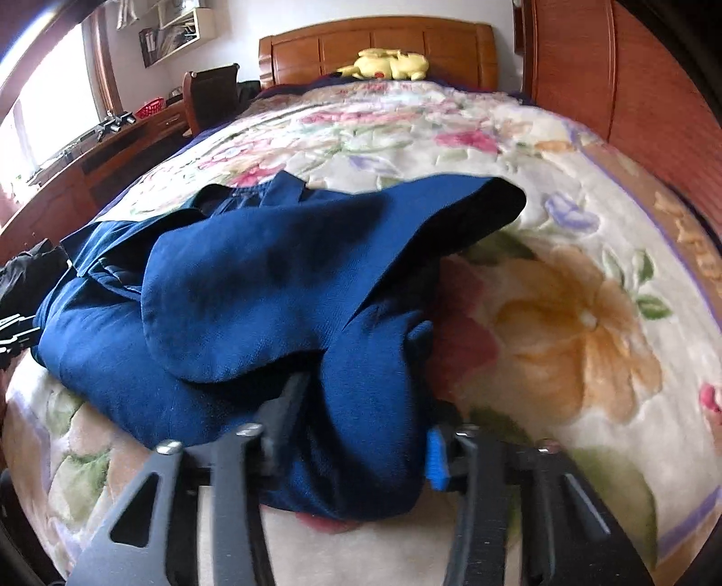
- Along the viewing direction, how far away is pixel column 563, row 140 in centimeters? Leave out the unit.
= 39.6
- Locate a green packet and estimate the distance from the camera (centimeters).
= not found
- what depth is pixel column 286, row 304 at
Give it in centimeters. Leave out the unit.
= 12.5
